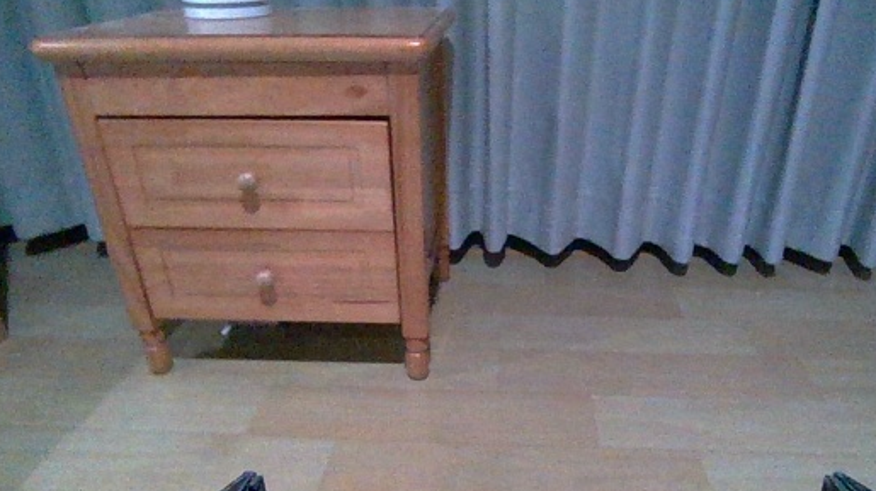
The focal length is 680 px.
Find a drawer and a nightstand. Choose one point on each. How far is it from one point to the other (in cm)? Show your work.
Drawer: pixel (220, 174), depth ~ 88.2 cm
Nightstand: pixel (266, 152), depth ~ 86.7 cm
Gap in the image plane ~ 7.0 cm
Depth gap = 88.2 - 86.7 = 1.5 cm
Distance = sqrt(gap in the image plane**2 + depth gap**2) = sqrt(7.0**2 + 1.5**2) = 7.2 cm
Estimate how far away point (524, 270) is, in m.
1.42
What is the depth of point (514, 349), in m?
1.17
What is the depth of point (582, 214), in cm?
133.5
